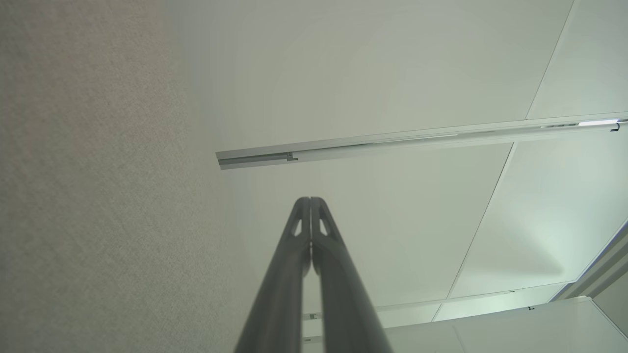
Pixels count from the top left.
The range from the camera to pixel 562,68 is 49cm.
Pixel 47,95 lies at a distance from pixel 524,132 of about 83cm.
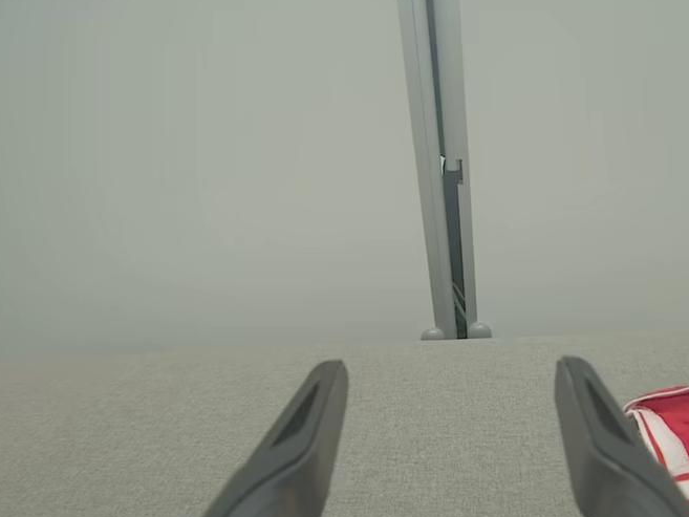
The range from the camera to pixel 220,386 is 50cm.
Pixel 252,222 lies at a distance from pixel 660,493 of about 70cm.
